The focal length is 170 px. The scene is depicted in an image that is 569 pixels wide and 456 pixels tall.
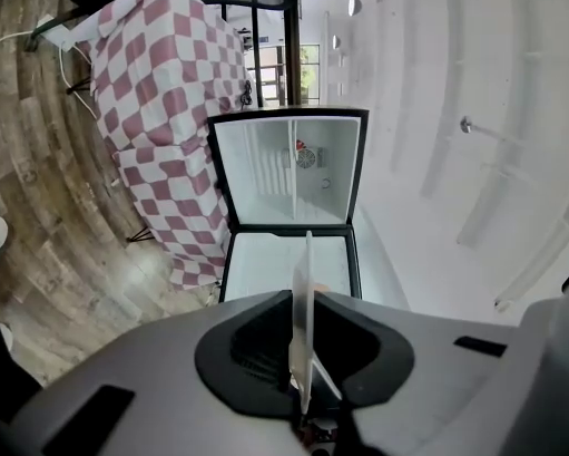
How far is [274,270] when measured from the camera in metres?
0.56

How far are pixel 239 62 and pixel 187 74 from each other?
0.45 meters

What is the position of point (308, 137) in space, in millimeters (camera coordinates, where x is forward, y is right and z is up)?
(607, 93, 360)

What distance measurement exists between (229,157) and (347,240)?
499 mm

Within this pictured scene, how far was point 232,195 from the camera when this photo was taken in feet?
1.93

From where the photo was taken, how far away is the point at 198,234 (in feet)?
1.93

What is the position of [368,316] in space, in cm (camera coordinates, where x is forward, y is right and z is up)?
(7.2, 3.9, -4.4)

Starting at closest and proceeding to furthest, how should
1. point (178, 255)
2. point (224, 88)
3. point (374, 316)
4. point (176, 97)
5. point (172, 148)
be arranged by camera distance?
point (374, 316) < point (176, 97) < point (172, 148) < point (224, 88) < point (178, 255)

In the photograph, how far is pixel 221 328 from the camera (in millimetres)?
68

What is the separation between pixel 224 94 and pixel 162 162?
358 millimetres

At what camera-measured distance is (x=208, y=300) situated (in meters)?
1.84

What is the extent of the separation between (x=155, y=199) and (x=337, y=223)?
0.66 m

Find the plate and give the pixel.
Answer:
(302,301)

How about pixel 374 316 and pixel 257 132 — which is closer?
pixel 374 316

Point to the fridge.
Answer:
[292, 174]

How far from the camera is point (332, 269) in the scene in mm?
537

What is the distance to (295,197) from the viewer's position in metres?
0.71

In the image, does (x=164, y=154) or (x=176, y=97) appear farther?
(x=164, y=154)

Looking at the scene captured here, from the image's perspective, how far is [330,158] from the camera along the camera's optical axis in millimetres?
655
